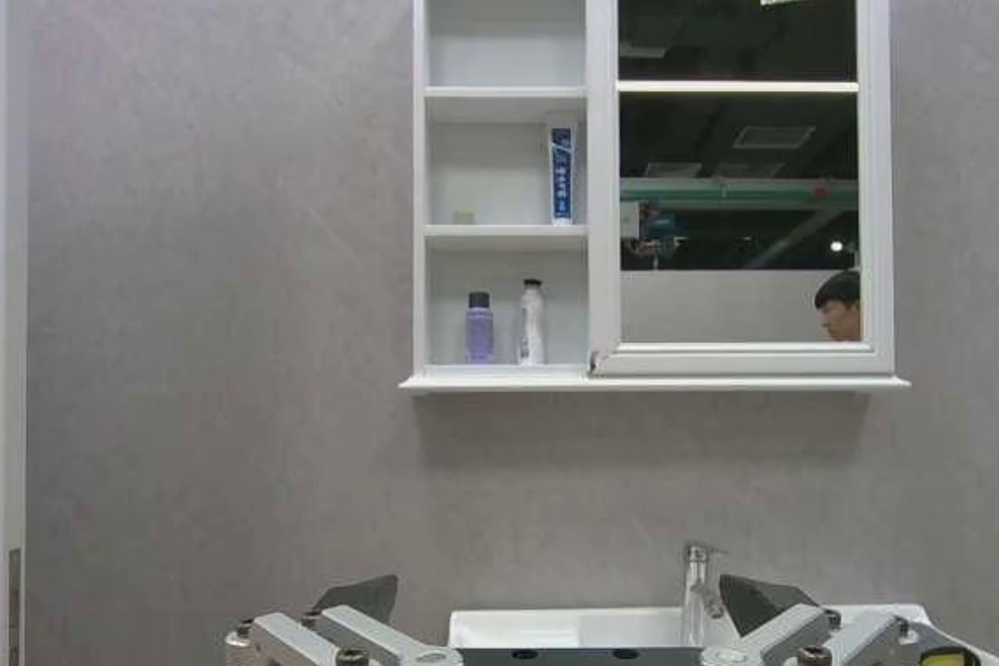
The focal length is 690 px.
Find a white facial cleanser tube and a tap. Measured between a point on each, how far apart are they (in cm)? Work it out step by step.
White facial cleanser tube: pixel (562, 130), depth ~ 116.1 cm
Tap: pixel (703, 608), depth ~ 111.1 cm
Offset across the image ~ 82.4 cm
Depth offset = 116.1 - 111.1 = 5.0 cm
Straight-line distance = sqrt(offset across the image**2 + depth offset**2) = sqrt(82.4**2 + 5.0**2) = 82.6 cm
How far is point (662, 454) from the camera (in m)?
1.201
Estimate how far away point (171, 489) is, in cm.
120.0
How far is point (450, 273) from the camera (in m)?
1.199
